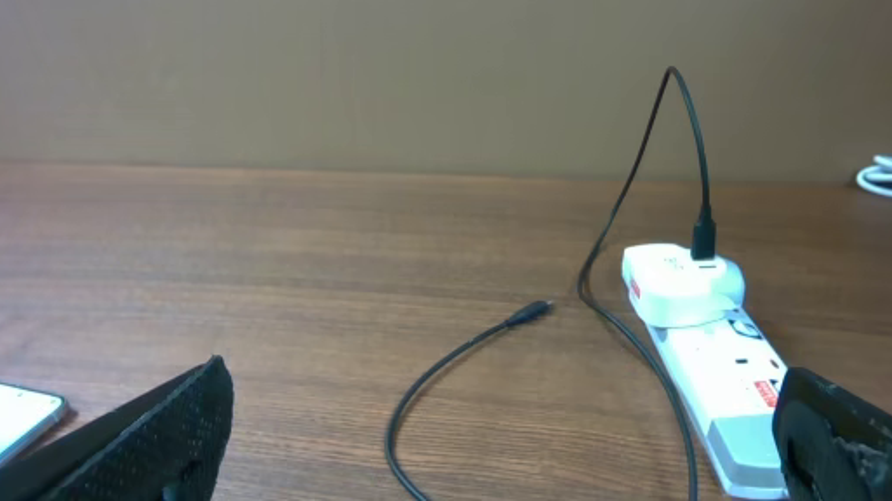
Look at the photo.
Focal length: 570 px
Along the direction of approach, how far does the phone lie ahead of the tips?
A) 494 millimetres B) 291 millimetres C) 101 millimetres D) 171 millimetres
D
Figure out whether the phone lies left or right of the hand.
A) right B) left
B
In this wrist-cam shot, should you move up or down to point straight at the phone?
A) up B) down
B
